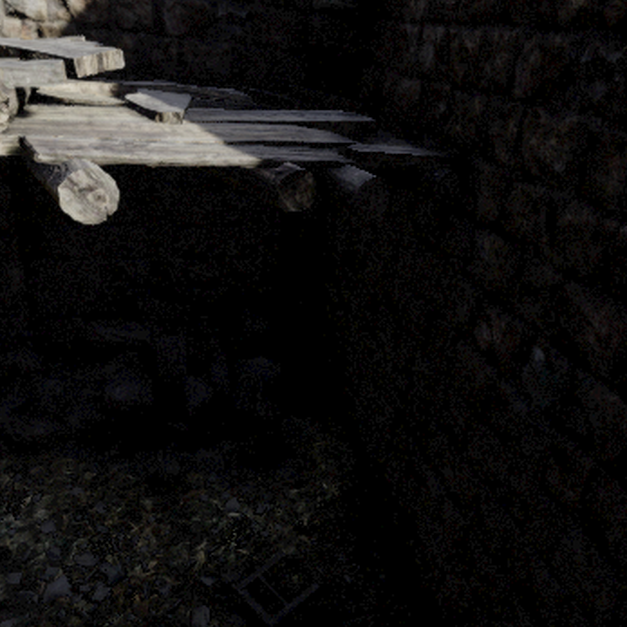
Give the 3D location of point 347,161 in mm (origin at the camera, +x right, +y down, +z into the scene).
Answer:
(269, -1078, 4238)

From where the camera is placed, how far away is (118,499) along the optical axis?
684 cm

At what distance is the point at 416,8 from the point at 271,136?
244 centimetres

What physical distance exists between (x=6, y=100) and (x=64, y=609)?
4698mm

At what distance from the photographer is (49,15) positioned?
279 inches

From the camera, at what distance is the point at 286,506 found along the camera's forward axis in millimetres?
6802

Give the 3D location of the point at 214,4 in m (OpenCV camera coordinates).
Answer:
(-1.17, -3.74, 7.44)

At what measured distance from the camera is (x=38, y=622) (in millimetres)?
5565

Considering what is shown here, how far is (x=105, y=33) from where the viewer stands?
23.9 ft

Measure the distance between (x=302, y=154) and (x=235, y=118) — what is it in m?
0.88

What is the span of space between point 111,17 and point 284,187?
4.76 metres

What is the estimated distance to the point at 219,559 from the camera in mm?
6141

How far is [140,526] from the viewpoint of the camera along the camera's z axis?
652 cm

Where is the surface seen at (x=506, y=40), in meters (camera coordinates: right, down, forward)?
(1.47, -2.04, 4.38)

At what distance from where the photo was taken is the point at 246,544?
20.7 feet

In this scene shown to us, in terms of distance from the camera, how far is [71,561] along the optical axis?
6142 mm
